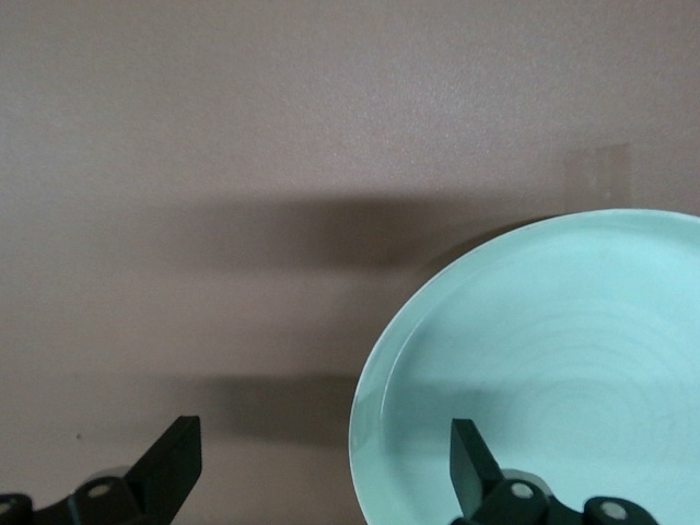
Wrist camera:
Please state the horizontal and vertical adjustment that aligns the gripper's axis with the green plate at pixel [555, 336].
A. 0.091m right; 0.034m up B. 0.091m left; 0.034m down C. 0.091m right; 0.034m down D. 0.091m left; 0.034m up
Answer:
A. 0.091m right; 0.034m up
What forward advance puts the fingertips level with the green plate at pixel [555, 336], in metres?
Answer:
0.008m
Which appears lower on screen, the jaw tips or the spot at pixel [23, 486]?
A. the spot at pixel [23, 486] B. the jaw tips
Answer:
A. the spot at pixel [23, 486]
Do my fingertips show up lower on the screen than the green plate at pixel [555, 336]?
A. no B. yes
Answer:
B. yes
